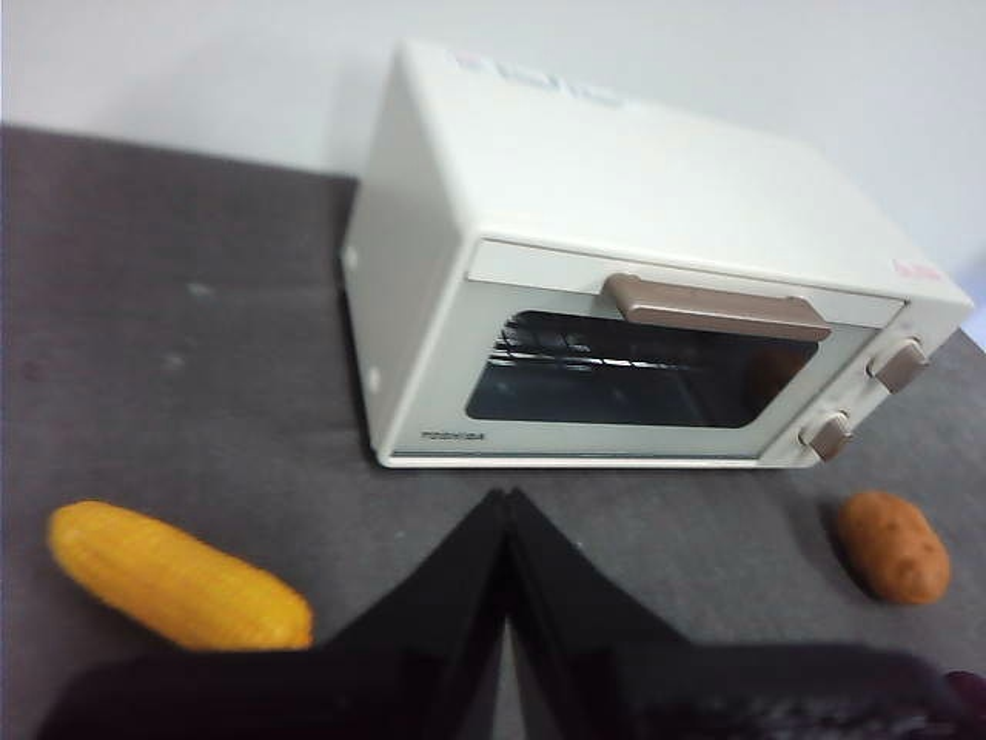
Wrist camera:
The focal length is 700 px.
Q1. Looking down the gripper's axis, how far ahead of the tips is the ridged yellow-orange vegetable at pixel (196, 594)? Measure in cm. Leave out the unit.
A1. 16.2

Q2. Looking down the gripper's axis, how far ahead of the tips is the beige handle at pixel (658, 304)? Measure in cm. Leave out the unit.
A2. 22.8

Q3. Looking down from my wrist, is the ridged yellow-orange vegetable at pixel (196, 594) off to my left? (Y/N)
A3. Y

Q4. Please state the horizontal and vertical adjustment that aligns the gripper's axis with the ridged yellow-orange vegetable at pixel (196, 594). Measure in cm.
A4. left 14.3 / down 13.8

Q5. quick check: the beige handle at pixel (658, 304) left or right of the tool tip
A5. right

